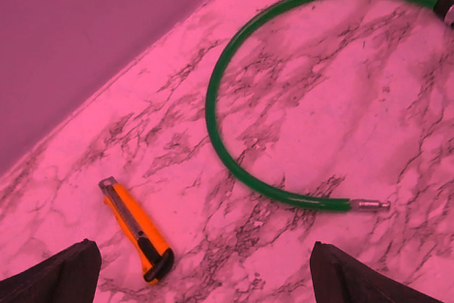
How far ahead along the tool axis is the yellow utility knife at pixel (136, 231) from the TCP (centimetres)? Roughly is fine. About 15 centimeters
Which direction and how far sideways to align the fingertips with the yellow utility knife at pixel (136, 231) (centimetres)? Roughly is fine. 8 centimeters to the left
